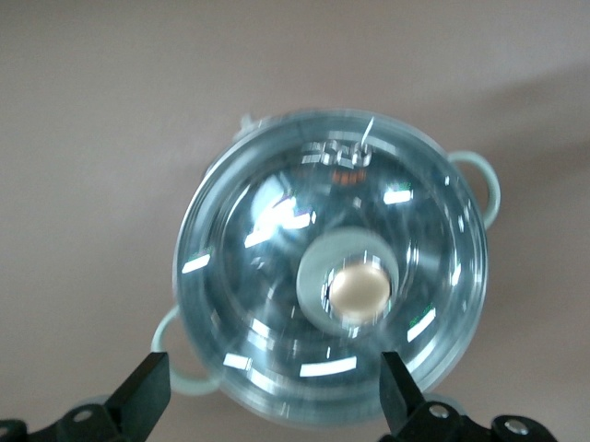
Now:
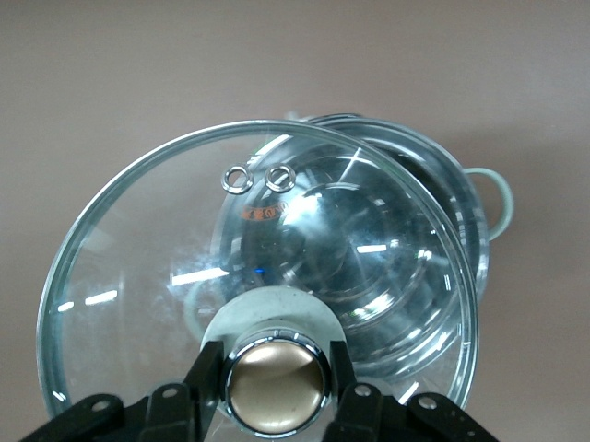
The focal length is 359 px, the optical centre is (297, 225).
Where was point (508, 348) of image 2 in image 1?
[512, 338]
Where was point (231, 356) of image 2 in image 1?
moved
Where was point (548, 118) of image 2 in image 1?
[521, 91]
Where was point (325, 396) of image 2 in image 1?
moved
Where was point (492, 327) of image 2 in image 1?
[493, 318]
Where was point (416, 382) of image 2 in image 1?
hidden
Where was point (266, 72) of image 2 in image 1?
[216, 76]
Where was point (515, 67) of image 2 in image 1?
[480, 42]
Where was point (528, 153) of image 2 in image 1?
[506, 130]
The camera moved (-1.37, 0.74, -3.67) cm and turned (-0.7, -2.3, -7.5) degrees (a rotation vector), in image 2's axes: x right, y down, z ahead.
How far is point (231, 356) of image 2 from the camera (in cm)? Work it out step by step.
In image 1: it moved, so can't triangulate
Estimated depth ≈ 14.2 cm
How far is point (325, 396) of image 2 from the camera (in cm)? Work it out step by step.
In image 1: it moved, so can't triangulate
Estimated depth ≈ 14.3 cm
